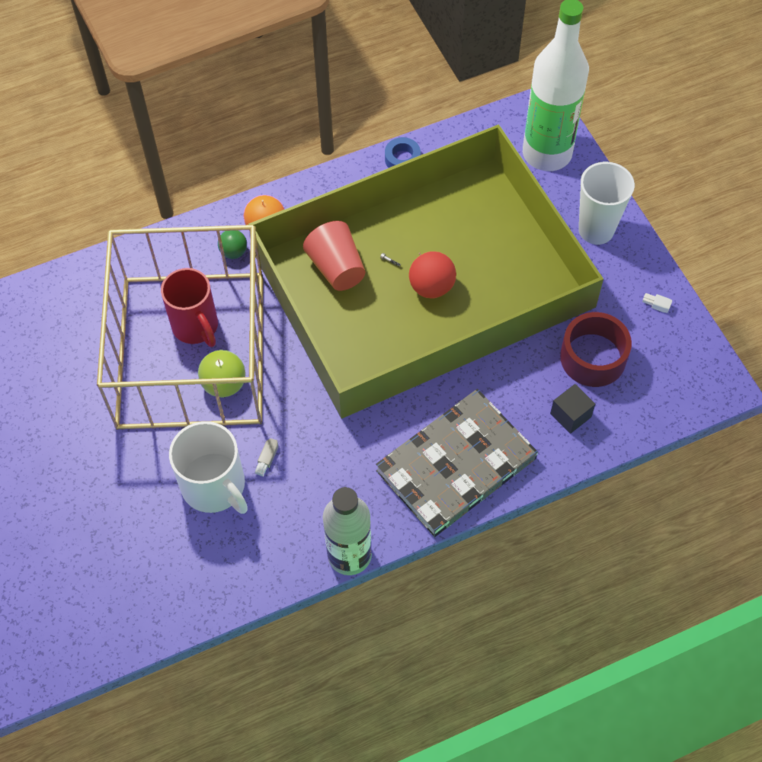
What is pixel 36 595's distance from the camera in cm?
164.1

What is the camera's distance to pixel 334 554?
5.240 ft

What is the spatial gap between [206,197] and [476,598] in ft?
3.460

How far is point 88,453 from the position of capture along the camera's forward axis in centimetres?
173.4

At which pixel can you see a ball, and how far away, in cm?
(233, 244), 184.5 cm

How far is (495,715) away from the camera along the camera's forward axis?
7.410ft

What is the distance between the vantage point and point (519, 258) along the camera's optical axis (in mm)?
1872

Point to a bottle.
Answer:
(347, 532)

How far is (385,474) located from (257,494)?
0.172 m

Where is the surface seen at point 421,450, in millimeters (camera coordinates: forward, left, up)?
(1707, -54, -92)

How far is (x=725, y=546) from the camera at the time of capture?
7.884 feet

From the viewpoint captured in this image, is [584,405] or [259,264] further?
[259,264]

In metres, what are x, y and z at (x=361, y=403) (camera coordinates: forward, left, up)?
(1.744, 0.026, -0.030)

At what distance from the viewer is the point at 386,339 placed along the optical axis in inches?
71.27

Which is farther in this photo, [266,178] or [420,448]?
[266,178]

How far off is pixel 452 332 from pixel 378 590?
72.1 centimetres

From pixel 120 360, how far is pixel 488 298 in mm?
524

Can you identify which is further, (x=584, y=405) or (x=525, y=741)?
(x=584, y=405)

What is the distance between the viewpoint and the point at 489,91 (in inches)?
114.97
